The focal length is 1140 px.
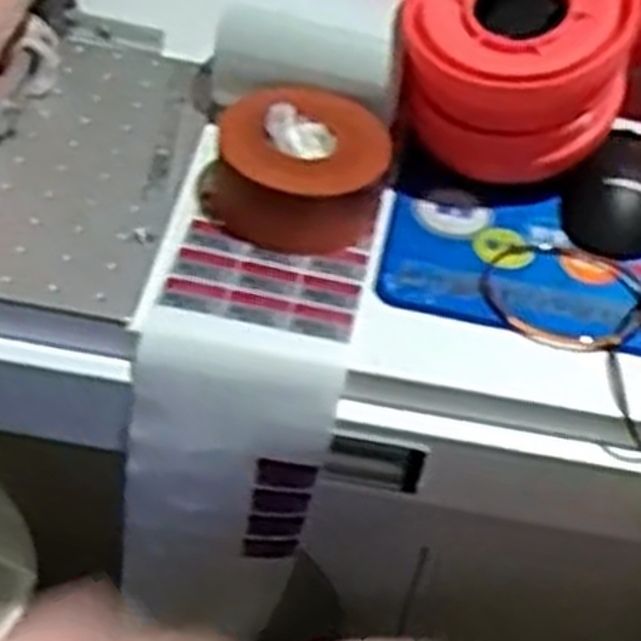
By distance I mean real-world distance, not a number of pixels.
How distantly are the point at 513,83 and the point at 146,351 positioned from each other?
0.804ft

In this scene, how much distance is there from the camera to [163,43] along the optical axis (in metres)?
0.733

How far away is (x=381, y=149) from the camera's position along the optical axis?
24.61 inches

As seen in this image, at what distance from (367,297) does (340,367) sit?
0.169 ft

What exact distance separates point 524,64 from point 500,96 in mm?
21

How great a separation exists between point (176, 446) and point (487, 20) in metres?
0.296

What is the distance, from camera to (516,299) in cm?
63.5

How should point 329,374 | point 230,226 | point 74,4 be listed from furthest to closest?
1. point 74,4
2. point 230,226
3. point 329,374

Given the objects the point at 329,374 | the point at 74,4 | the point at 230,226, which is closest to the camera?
the point at 329,374

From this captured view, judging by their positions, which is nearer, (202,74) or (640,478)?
(640,478)

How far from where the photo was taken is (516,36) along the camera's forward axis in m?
0.652

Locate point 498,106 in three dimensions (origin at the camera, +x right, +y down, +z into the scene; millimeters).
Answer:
(98, -115, 641)

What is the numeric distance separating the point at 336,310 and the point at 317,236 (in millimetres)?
53

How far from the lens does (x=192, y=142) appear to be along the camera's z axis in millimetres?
686

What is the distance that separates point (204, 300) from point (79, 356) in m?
0.075

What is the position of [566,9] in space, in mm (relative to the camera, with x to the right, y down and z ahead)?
(135, -169, 649)

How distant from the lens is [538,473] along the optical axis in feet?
2.011

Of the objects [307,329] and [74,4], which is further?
[74,4]

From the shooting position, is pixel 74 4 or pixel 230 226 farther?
pixel 74 4

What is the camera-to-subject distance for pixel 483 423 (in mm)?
599

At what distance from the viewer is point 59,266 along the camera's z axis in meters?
0.602

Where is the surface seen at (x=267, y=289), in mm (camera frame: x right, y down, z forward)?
(-28, -16, 615)

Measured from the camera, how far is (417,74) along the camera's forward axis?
0.643 meters
